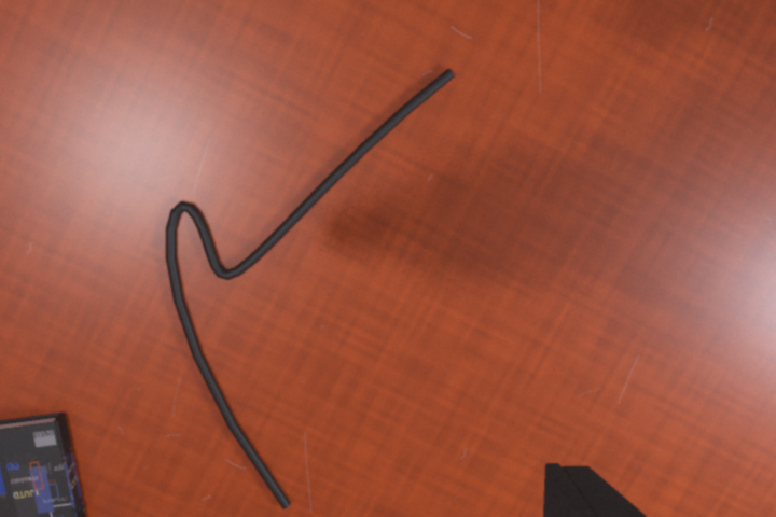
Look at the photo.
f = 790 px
How does the arm need to move the fingertips, in the gripper frame, to reach the spot at pixel (770,203)? [inches] No need to be exact. Answer: right 9 / up 1 / forward 10
Along the gripper's forward direction, how far do the fingertips have left to the spot at pixel (246,228)? [inches] No need to be exact. Number only. Answer: 10
Should the end effector go left or right so it's aligned with the spot at pixel (358,443)? Answer: right
Range to the spot at pixel (358,443)? [inches] No need to be exact. Number only. Answer: 15
Sighting down the gripper, is the spot at pixel (246,228) within 0.4 inches of that line? Reply YES or NO. Answer: NO.
